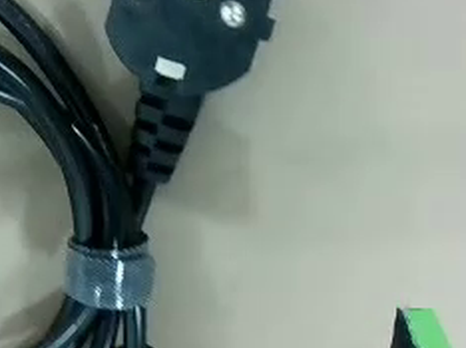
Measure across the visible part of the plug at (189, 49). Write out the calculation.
True size: about 2.8 cm
Edges: (116, 49), (255, 49)
Size in the image = 255 - 116 = 139 px
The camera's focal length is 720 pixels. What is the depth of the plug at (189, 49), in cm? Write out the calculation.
Depth = focal length * true size / size in the image = 720 * 2.8 / 139 = 14.5 cm
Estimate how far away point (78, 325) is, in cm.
17.4
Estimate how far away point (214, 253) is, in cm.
18.8
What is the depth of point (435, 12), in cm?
17.8
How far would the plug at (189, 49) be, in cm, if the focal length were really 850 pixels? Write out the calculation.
Depth = focal length * true size / size in the image = 850 * 2.8 / 139 = 17.1 cm
